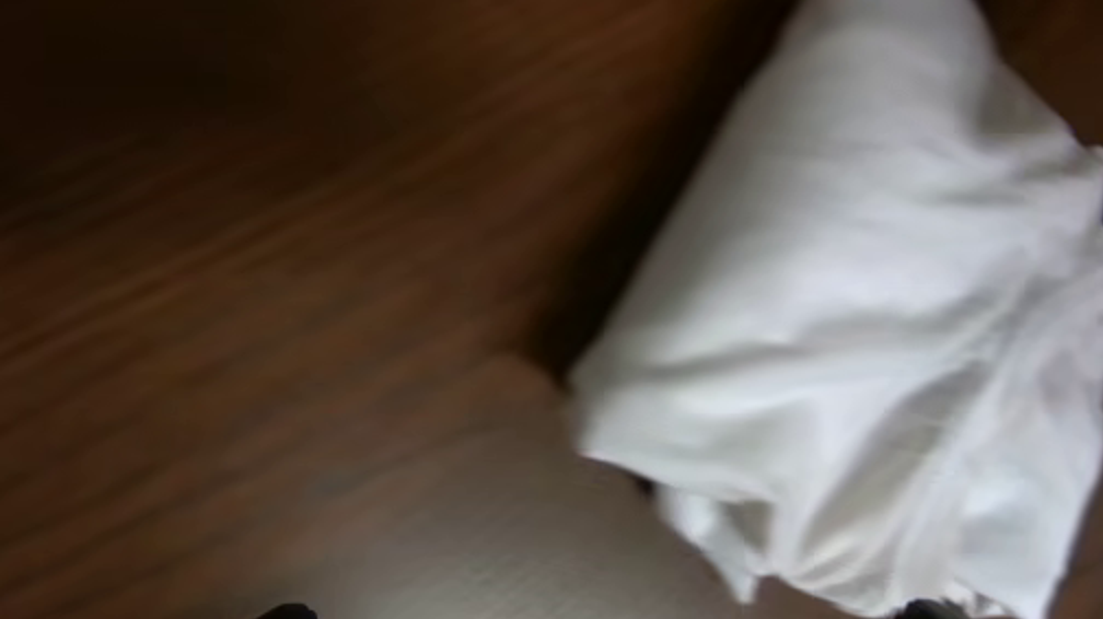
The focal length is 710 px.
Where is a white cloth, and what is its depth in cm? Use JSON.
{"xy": [845, 368], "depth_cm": 21.7}
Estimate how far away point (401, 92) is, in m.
0.205
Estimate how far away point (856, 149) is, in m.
0.210
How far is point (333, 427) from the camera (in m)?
0.205
